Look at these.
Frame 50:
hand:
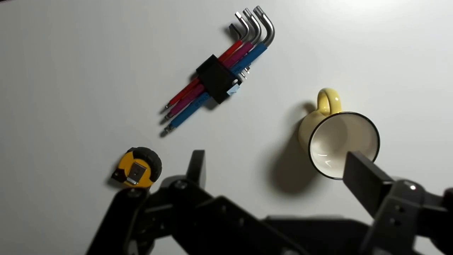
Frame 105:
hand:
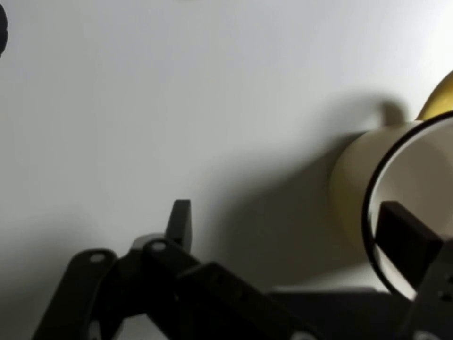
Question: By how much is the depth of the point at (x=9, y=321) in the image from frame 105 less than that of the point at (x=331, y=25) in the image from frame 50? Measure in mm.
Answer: 146 millimeters

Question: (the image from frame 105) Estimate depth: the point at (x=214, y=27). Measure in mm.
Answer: about 230 millimeters

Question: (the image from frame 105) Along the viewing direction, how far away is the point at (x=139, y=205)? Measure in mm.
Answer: about 243 millimeters

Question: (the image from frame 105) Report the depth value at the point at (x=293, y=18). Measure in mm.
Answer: about 227 millimeters

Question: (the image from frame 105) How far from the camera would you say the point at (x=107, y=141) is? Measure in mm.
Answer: about 239 millimeters

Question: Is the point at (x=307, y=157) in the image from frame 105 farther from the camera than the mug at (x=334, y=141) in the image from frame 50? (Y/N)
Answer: N

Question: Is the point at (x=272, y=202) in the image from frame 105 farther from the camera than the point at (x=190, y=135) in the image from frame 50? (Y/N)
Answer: N

